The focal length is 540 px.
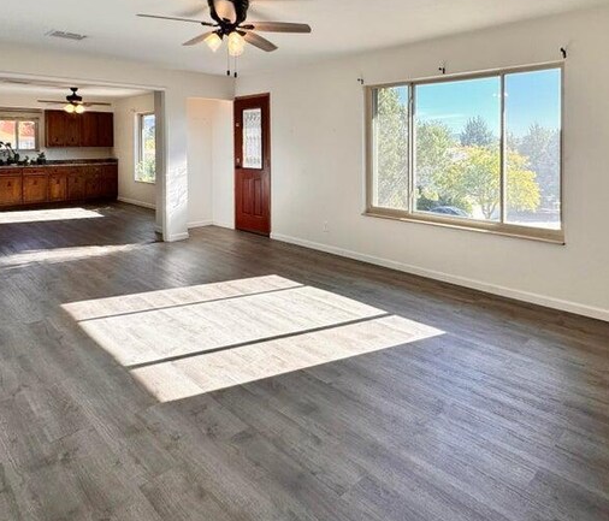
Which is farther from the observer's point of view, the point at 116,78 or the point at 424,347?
the point at 116,78

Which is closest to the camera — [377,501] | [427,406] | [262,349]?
[377,501]

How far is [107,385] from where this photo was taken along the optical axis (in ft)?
10.4

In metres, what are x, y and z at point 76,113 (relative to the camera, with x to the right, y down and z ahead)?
(-5.37, -3.45, 12.52)

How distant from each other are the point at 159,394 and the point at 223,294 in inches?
89.4

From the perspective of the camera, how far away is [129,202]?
12588 millimetres

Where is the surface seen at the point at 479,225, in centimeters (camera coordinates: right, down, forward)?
(180, -35, 562)

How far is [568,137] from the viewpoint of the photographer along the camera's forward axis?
15.6ft

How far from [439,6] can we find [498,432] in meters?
3.41

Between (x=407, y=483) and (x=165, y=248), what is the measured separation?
5.90 m

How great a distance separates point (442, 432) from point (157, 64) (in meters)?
6.49

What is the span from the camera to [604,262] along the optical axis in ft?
15.2

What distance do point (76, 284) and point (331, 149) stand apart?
11.9 ft

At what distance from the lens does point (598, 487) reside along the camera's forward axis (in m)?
2.28

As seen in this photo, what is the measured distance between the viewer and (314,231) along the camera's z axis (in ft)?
24.9

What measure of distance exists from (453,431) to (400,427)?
0.26 meters

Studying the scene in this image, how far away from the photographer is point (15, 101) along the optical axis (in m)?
11.7

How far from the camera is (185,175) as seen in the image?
27.3 ft

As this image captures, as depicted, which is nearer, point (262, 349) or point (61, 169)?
point (262, 349)

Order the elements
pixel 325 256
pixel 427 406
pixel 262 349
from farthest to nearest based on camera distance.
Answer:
1. pixel 325 256
2. pixel 262 349
3. pixel 427 406

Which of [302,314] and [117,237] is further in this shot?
[117,237]

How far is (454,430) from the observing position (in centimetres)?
275

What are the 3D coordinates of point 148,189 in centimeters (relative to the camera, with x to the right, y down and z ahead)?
(-349, -159, 1190)
